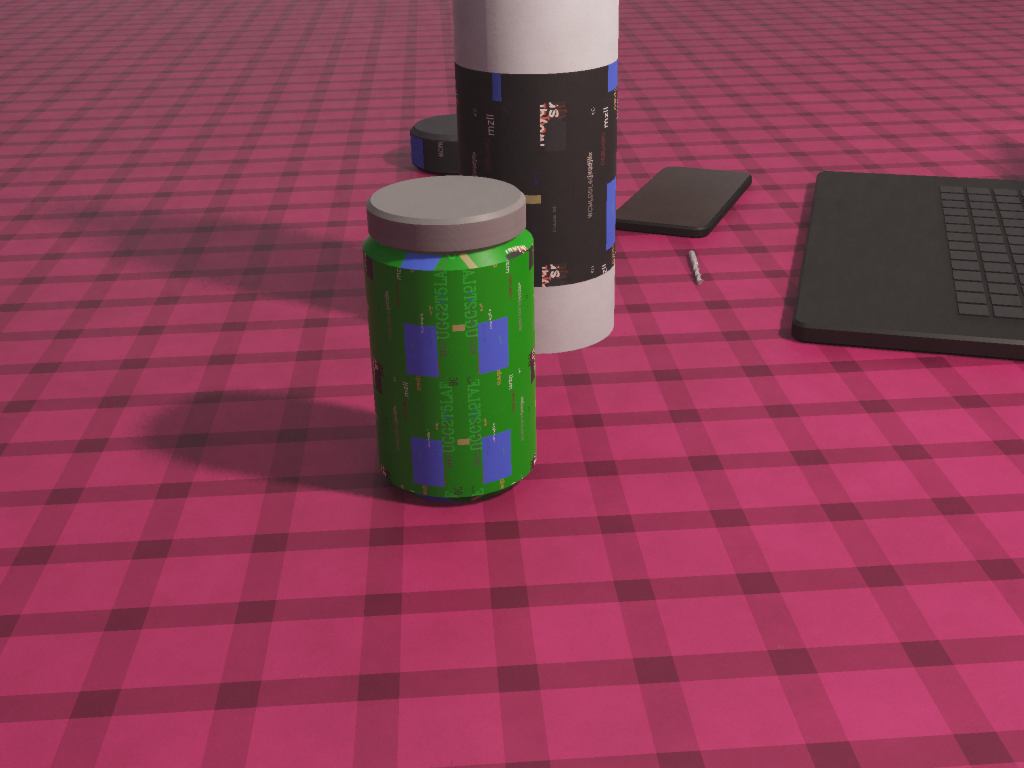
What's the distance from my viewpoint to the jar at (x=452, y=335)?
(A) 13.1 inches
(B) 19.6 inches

B

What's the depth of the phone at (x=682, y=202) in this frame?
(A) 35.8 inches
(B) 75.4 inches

A

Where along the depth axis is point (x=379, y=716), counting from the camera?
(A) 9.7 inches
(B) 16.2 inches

B

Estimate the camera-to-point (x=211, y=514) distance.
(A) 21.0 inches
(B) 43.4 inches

A

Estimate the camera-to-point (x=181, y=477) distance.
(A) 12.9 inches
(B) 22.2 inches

B

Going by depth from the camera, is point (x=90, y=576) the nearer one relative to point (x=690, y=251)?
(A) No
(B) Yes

B

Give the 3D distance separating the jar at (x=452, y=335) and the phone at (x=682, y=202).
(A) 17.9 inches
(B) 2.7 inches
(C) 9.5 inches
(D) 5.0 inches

A

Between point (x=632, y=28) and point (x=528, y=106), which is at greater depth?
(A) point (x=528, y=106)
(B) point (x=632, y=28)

B

